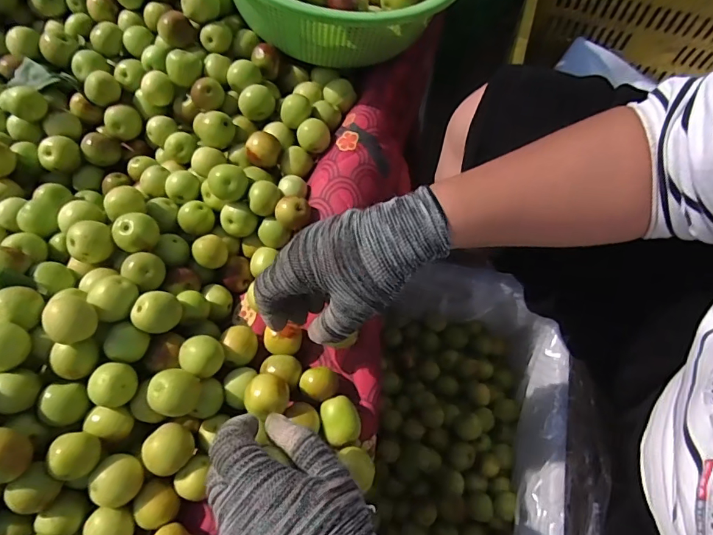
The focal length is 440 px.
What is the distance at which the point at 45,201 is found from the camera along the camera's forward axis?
0.402 metres

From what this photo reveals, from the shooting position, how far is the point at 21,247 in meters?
0.369

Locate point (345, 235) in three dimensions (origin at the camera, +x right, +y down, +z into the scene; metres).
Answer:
(-0.007, -0.021, 0.291)

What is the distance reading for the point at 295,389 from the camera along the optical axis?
36.5 centimetres

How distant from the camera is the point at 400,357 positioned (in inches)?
26.63

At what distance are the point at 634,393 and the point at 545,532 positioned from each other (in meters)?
0.178

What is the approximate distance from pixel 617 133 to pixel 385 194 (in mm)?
195

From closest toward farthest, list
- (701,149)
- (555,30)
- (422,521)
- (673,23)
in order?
(701,149)
(422,521)
(673,23)
(555,30)

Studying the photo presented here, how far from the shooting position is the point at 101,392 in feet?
1.043

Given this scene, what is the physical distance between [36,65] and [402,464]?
0.638 meters

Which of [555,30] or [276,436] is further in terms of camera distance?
[555,30]

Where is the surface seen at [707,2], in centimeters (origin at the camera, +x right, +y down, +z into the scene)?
(58.4, -44.1, 73.8)

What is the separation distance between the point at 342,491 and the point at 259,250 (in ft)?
0.767

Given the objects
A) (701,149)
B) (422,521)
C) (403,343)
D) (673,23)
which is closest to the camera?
(701,149)

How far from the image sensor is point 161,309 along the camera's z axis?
34.2 centimetres

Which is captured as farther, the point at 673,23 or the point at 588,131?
the point at 673,23

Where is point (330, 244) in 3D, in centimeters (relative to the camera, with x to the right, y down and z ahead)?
(-1.7, -1.5, 28.8)

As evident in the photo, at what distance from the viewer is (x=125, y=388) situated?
0.326 meters

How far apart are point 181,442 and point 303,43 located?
1.232 feet

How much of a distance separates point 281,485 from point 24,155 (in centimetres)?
42.1

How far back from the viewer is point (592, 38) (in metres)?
0.862

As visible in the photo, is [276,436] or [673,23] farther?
[673,23]

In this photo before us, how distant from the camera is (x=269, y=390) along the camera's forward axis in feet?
1.085
